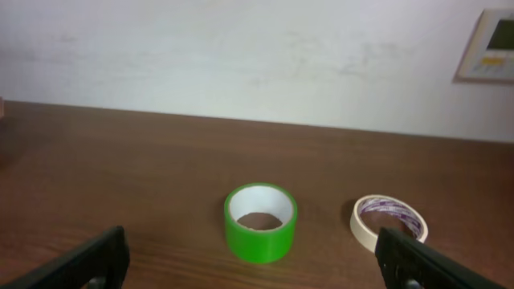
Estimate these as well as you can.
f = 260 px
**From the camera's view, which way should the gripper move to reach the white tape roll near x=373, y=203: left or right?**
right

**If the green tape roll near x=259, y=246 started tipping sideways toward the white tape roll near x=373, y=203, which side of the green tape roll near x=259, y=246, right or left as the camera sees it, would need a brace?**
right

